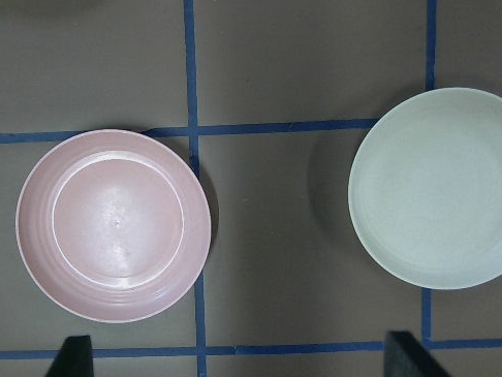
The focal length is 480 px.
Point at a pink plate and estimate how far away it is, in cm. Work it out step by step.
Location: (114, 221)
Opposite edges: (17, 226), (210, 226)
Apparent size = 210 - 17 = 193 px
Physical size ≈ 20.3 cm
Distance from the camera = focal length × physical size / apparent size = 480 × 20.3 / 193 = 50.5 cm
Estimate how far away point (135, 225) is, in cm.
51.3
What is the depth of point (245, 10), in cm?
48.8
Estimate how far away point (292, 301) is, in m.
0.517
